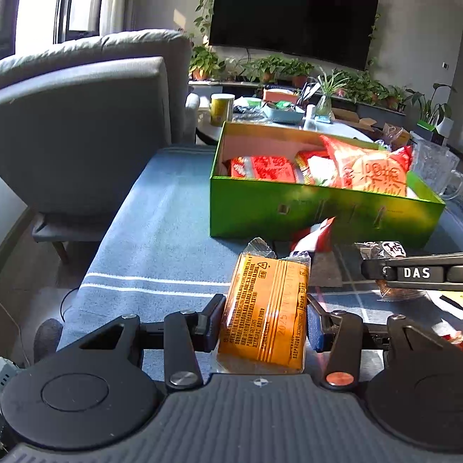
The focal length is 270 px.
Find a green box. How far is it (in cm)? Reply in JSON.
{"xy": [245, 208], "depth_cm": 24.0}
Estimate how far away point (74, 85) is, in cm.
31.2
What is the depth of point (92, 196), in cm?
60.2
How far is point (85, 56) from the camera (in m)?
0.34
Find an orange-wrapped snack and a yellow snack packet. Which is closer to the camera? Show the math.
Orange-wrapped snack: at (374, 171), depth ~ 25.0 cm
Yellow snack packet: at (263, 323), depth ~ 11.7 cm
Compare the depths: 11.7 < 25.0
Closer to the camera: yellow snack packet
